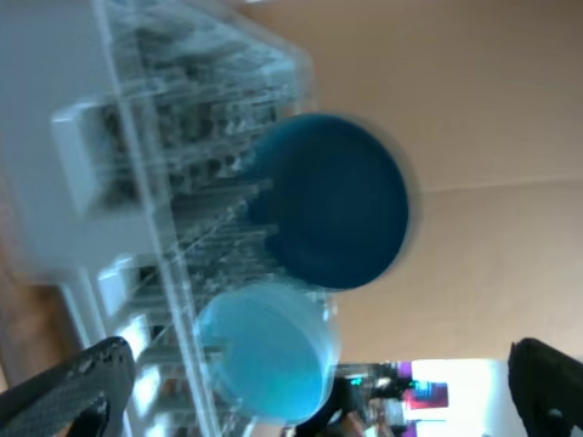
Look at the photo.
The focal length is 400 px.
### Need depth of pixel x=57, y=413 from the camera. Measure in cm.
7.1 cm from the camera.

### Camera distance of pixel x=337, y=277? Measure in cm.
About 45.8 cm.

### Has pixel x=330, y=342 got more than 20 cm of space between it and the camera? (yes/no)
yes

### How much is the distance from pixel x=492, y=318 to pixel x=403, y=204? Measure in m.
Approximately 0.602 m.

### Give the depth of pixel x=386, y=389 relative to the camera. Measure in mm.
The depth is 2359 mm.

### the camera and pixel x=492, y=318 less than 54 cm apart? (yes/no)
no

